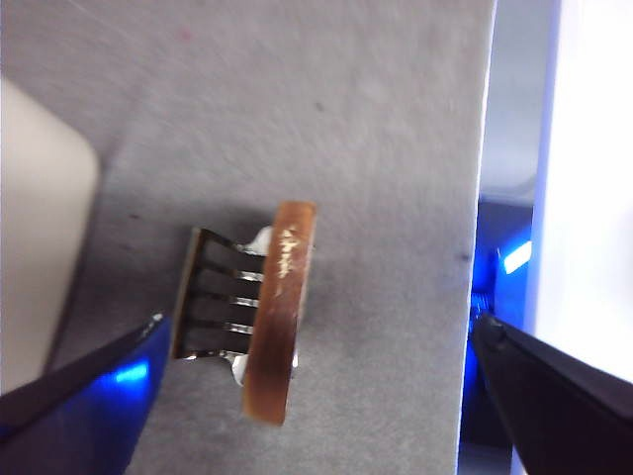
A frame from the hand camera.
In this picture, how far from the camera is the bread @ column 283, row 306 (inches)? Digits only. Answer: 7.2
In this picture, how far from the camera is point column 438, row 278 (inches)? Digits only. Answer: 12.7
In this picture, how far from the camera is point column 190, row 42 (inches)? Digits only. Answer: 14.9
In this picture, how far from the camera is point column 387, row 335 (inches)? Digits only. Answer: 12.5
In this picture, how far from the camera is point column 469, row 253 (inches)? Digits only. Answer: 12.8
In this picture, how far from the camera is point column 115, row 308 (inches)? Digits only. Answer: 13.2
